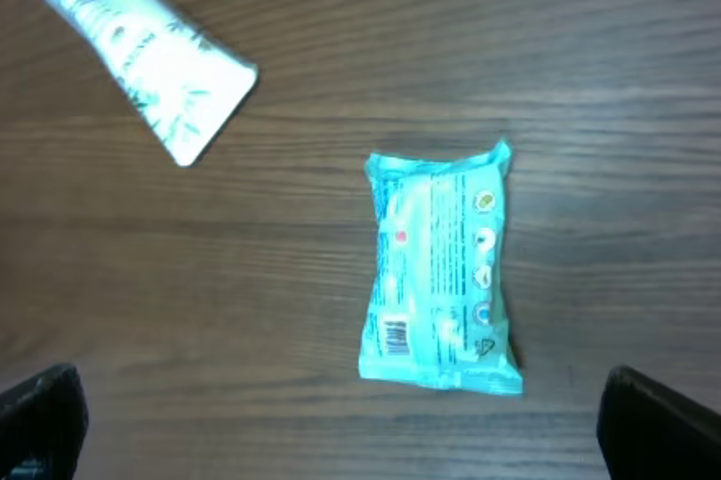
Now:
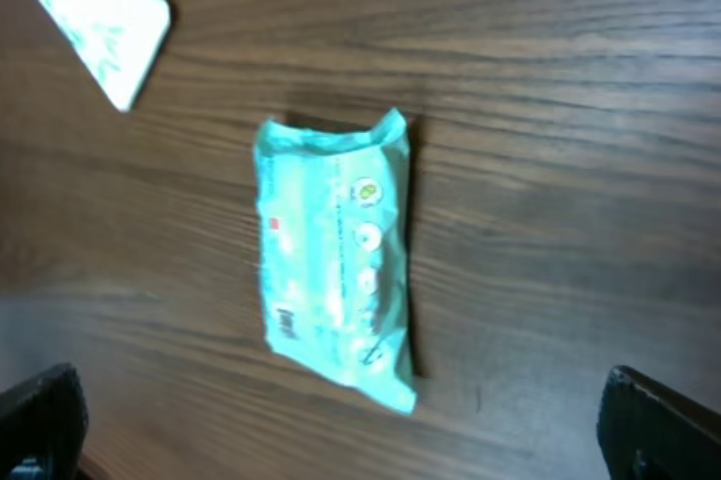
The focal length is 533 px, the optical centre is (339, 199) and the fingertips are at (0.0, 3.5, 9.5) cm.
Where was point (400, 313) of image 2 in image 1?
[502, 308]
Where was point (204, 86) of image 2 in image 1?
[283, 140]
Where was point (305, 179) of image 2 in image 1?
[433, 194]
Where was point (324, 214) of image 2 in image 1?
[448, 222]
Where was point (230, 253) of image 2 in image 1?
[303, 291]
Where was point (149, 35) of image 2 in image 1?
[231, 98]
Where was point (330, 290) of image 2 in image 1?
[451, 290]
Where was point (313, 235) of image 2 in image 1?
[437, 242]
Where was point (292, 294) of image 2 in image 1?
[407, 303]
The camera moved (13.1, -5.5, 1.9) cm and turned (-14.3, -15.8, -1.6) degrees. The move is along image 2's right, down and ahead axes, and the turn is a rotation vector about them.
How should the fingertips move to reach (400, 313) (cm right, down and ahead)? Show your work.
Same point in image 1: (502, 308)
Lens distortion: small
Corrected for the turn = (502, 308) rotated by (14.3, 15.8, 1.6) degrees = (675, 185)
Shift in x = 675 - 400 = 275 px
Pixels from centre = 675 - 339 = 336 px
Depth = (focal length * move right - pixels from centre * move ahead) / shift = (533 * 13.1 - 336 * 1.9) / 275 = (6982.3 - 638.4) / 275 = 6343.9 / 275 = 23.1 cm
Right of the camera = (x - centre x) * depth / focal length = (400 - 339) * 23.1 / 533 = 2.6 cm
Down from the camera = (y - centre y) * depth / focal length = (313 - 199) * 23.1 / 533 = 4.9 cm
From the fingertips = (right, down, depth) - fingertips = (2.6, 4.9, 23.1) - (0.0, 3.5, 9.5) = (2.6, 1.4, 13.6) cm
Between the fingers? no
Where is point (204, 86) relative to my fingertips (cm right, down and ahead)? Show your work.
Same point in image 1: (283, 140)
Lens distortion: small
Corrected for the turn = (283, 140) rotated by (14.3, 15.8, 1.6) degrees = (437, -3)
Shift in x = 437 - 204 = 233 px
Pixels from centre = 437 - 339 = 98 px
Depth = (focal length * move right - pixels from centre * move ahead) / shift = (533 * 13.1 - 98 * 1.9) / 233 = (6982.3 - 186.2) / 233 = 6796.1 / 233 = 29.2 cm
Right of the camera = (x - centre x) * depth / focal length = (204 - 339) * 29.2 / 533 = -7.4 cm
Down from the camera = (y - centre y) * depth / focal length = (86 - 199) * 29.2 / 533 = -6.2 cm
From the fingertips = (right, down, depth) - fingertips = (-7.4, -6.2, 29.2) - (0.0, 3.5, 9.5) = (-7.4, -9.7, 19.7) cm
Between the fingers? no
